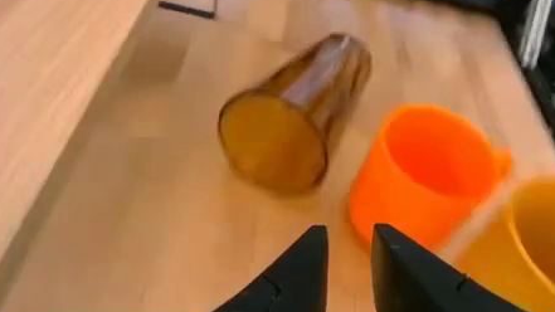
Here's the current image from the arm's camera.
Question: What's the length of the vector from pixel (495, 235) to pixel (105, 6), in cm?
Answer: 22.4 centimetres

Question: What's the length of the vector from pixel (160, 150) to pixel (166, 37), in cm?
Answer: 14.7 centimetres

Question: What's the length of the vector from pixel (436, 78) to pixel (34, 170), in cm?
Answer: 44.0 centimetres

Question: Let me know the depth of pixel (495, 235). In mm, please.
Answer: 208 millimetres

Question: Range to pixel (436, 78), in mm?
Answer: 471 millimetres

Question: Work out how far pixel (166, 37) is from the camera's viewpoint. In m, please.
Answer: 0.419 metres

